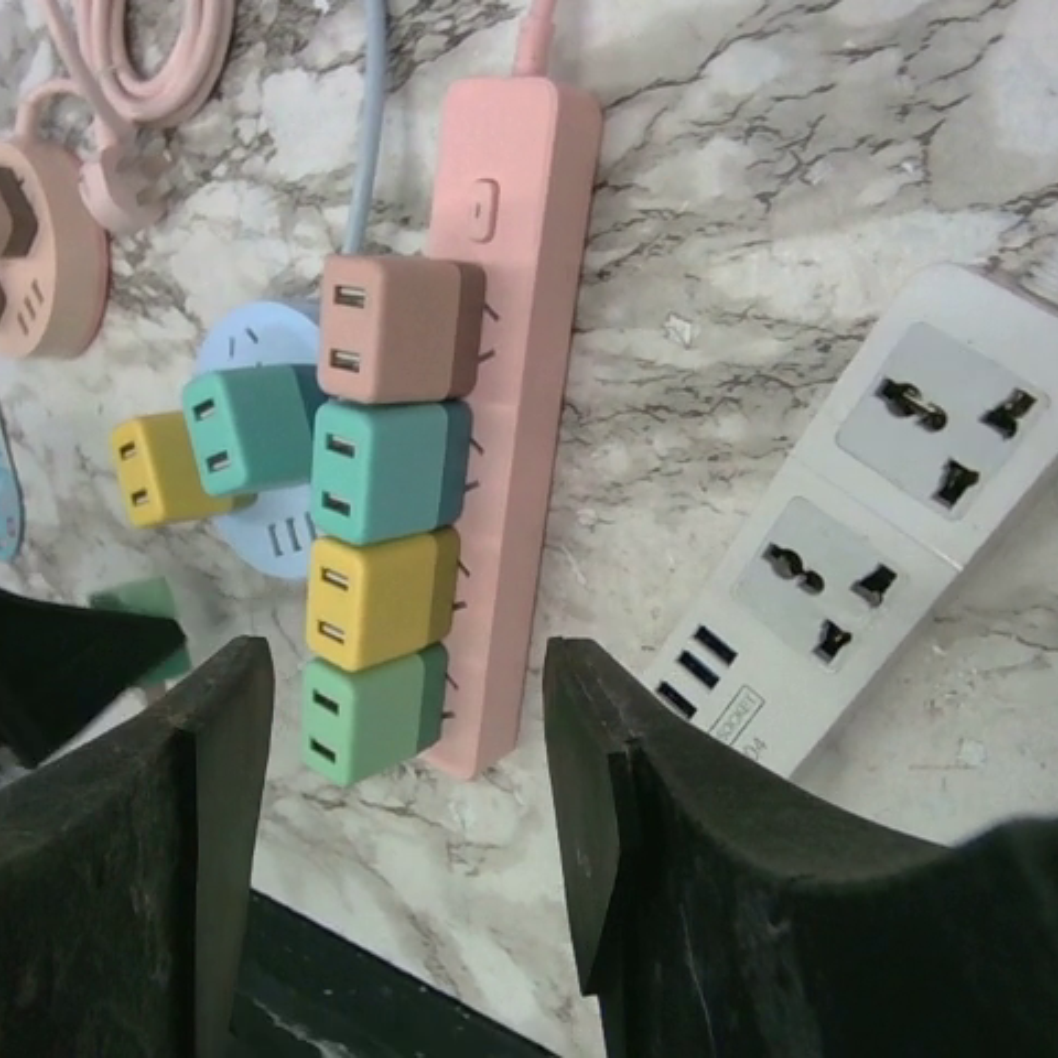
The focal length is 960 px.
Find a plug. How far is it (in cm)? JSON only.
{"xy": [380, 596], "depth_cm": 29.3}
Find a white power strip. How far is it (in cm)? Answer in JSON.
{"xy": [981, 380], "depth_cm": 20.8}
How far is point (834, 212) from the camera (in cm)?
25.0
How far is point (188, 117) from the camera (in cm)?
40.9
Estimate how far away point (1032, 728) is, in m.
0.241
